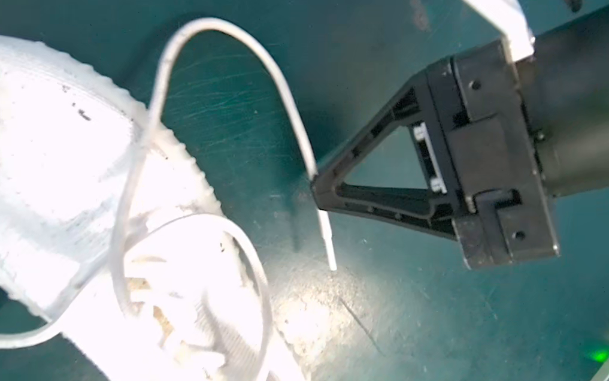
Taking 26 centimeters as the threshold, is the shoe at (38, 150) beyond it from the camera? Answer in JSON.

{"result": false}

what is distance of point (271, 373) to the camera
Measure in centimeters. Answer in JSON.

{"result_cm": 17}

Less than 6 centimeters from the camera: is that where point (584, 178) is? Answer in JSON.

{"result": false}

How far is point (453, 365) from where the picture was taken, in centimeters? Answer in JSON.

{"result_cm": 30}

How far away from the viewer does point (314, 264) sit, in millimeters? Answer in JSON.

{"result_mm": 241}

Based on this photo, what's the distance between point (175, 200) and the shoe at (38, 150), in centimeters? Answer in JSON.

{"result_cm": 6}

